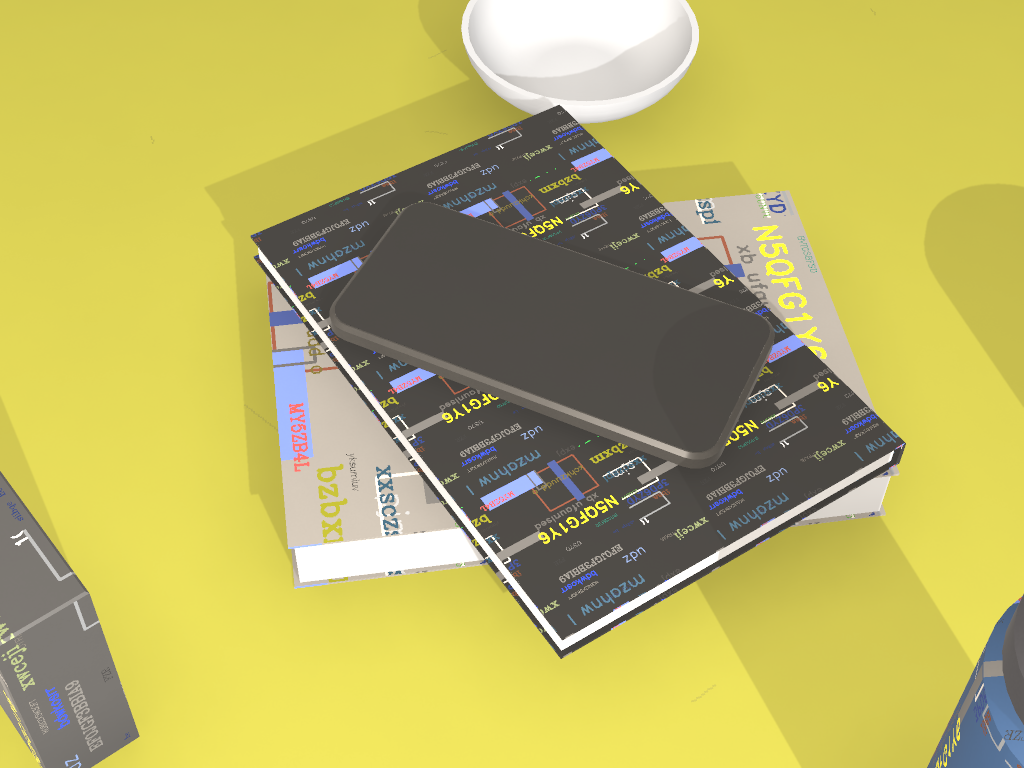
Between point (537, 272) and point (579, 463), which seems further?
point (537, 272)

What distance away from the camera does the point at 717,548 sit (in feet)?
1.674

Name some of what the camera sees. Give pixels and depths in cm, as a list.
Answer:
- bowl [581,53]: 72.3 cm

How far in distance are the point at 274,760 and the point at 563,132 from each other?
10.91 inches

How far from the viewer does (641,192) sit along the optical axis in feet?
2.022

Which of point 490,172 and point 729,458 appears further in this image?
point 490,172

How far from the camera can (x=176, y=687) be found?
0.517 meters

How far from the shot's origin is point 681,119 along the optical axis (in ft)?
2.301

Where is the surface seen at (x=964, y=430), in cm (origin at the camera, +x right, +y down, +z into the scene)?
(16.9, 1.7, 59.1)

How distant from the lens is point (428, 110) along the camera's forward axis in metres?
0.702

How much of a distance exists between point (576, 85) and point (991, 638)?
1.263 ft

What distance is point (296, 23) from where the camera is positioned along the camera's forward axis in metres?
0.741

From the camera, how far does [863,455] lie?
535 millimetres

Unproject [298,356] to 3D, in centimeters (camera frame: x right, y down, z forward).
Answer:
(-7.8, -1.0, 57.6)

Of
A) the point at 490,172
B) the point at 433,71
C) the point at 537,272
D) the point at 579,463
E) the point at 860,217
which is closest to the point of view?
the point at 579,463

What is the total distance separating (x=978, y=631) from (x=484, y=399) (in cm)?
18.5

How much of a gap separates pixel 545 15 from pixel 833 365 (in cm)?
24.7

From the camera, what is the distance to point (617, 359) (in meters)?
0.550
